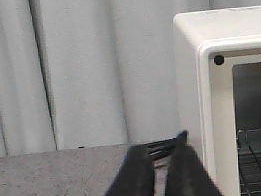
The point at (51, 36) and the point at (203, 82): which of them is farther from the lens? point at (51, 36)
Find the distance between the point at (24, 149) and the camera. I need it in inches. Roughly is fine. 30
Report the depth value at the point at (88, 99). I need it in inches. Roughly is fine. 29
